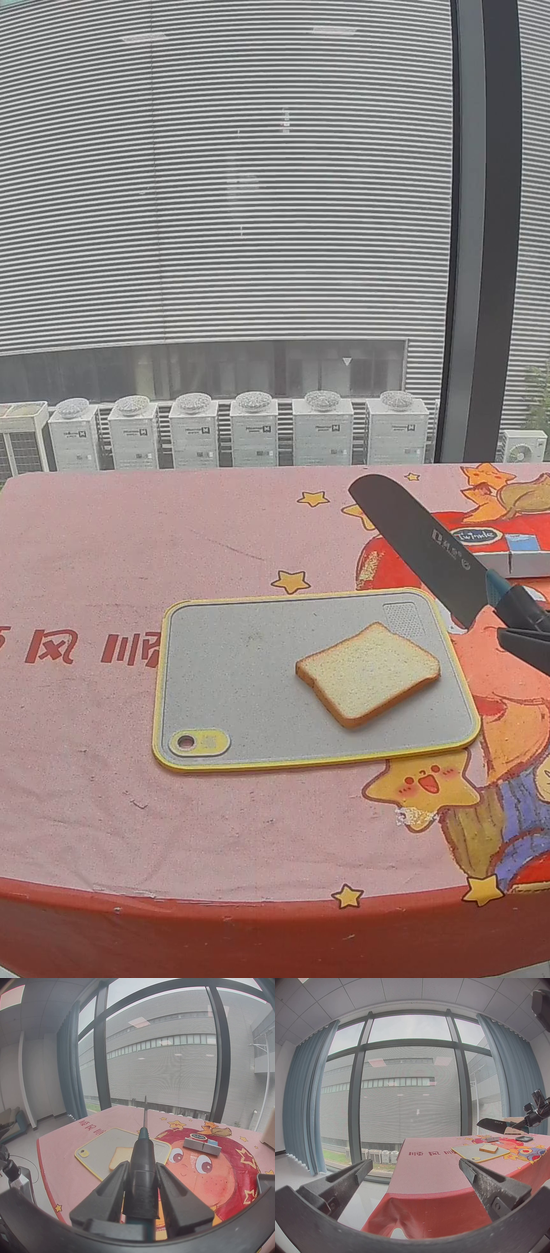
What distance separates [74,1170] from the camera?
0.191 m

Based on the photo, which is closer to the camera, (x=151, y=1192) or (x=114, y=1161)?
(x=151, y=1192)

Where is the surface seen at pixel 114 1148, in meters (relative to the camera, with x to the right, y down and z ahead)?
(-0.070, 0.099, 0.266)

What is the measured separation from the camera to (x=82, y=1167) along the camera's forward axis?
203 mm

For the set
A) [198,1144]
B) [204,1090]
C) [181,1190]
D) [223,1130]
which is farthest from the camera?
[204,1090]

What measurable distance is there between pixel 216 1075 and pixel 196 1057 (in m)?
0.229

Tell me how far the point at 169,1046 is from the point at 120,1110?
73.5 centimetres

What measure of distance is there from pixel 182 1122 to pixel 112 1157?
336mm

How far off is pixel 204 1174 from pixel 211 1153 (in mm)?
77

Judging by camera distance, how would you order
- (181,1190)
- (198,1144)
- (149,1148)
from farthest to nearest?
(198,1144) > (149,1148) > (181,1190)

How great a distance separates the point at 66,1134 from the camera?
350 millimetres

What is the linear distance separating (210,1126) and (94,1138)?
49.4cm

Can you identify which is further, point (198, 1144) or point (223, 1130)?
point (223, 1130)

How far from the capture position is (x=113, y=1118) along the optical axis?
491 mm

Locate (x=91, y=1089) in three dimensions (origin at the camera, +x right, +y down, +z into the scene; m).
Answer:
(-0.905, -0.514, 1.670)

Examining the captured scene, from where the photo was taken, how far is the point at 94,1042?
1050mm

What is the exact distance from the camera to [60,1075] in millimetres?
1990

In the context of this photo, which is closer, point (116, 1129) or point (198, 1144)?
point (198, 1144)

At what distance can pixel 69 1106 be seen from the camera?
2.184 meters

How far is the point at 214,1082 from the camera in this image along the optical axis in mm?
596

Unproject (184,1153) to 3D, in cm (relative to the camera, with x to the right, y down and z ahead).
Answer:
(13.0, 10.8, 22.9)

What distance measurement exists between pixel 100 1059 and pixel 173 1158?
1470mm

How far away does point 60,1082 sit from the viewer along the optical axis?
221.5cm
